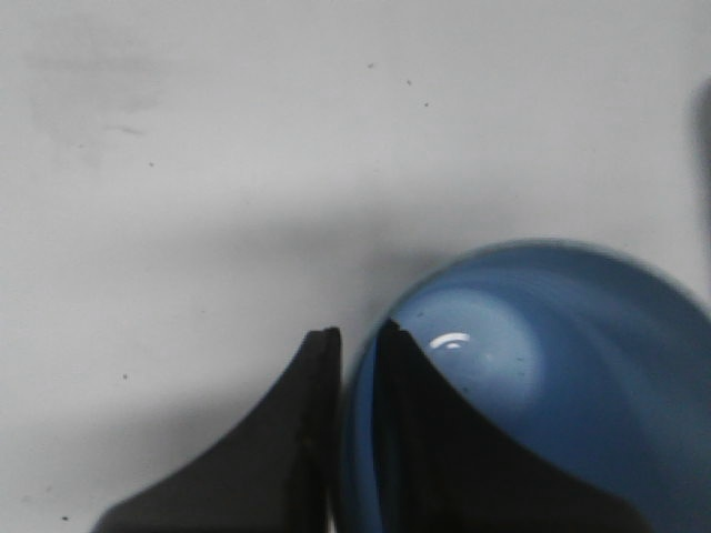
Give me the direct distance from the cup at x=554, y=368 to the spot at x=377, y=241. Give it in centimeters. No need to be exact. 7
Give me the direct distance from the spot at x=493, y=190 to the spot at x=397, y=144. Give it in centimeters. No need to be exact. 4
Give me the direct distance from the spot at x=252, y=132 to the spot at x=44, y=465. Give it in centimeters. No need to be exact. 11
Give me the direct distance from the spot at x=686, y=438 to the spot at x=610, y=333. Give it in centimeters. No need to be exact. 3
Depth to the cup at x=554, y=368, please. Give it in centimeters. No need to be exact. 17
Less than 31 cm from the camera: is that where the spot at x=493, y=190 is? Yes
